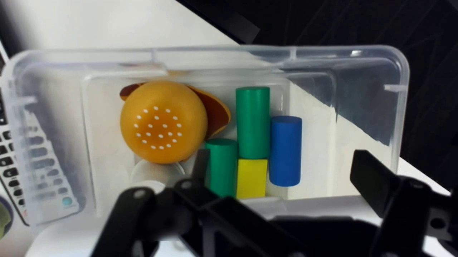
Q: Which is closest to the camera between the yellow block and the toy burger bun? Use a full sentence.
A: Of the yellow block and the toy burger bun, the lower depth value goes to the toy burger bun.
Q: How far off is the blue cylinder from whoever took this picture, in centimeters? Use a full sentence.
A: The depth at the blue cylinder is 23.3 centimetres.
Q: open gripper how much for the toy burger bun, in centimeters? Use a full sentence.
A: Width-wise, the toy burger bun comes in at 6.7 centimetres.
